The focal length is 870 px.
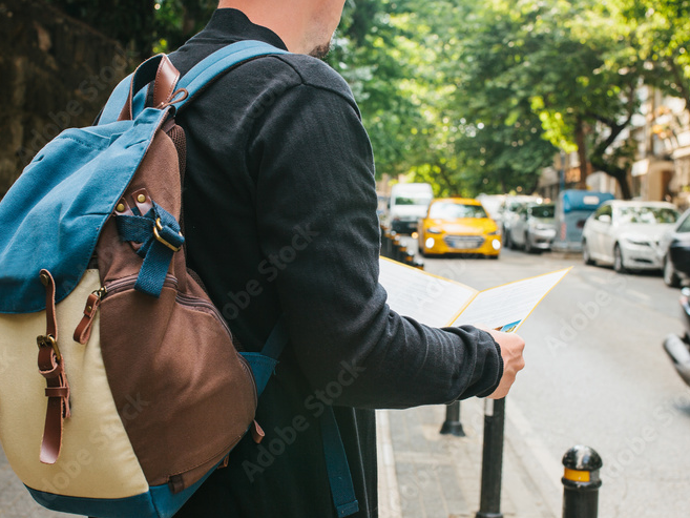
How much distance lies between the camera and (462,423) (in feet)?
22.3

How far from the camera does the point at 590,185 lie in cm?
5280

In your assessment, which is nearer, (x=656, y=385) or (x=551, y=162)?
(x=656, y=385)

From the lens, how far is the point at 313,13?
4.80ft

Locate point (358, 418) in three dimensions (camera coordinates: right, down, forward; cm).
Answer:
(2, 28, 152)

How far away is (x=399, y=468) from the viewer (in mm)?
5428

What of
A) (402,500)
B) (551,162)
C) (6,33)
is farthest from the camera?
(551,162)

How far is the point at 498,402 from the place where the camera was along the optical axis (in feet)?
14.9

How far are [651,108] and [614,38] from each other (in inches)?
617

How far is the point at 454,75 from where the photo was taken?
103ft

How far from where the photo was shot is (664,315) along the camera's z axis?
1229 cm

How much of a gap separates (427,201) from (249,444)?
36256mm

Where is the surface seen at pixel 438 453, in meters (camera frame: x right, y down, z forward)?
(0.63, 1.31, 5.80)

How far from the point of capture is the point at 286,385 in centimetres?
133

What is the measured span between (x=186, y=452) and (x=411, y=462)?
4.55 meters

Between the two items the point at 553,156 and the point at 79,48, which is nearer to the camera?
the point at 79,48

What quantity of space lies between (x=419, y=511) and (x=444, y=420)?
1810 mm

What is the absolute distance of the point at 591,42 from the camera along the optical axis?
85.4 ft

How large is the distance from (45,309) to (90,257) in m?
0.09

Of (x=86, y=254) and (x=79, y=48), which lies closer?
(x=86, y=254)

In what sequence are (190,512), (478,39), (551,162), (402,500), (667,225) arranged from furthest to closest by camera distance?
(551,162) → (478,39) → (667,225) → (402,500) → (190,512)

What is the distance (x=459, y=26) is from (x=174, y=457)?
31.8 meters

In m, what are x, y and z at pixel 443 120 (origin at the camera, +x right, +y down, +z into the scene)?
(4.41, -6.18, 38.95)
